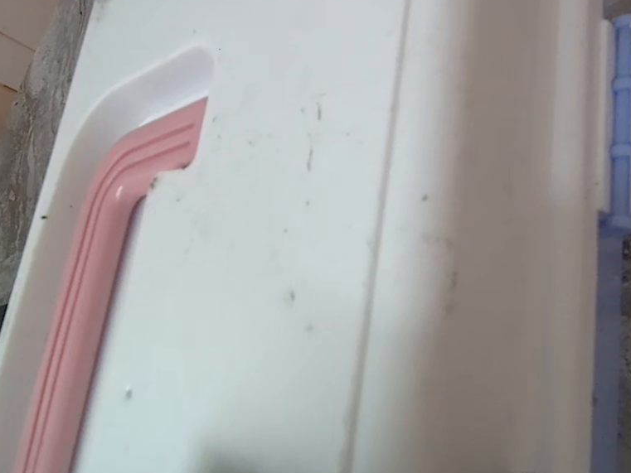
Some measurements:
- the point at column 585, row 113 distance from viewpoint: 11.7 centimetres
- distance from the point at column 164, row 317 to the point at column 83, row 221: 5.7 centimetres
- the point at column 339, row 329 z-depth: 8.6 centimetres
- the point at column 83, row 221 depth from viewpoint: 15.7 centimetres
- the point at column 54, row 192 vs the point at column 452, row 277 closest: the point at column 452, row 277
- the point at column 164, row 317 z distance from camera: 11.5 centimetres
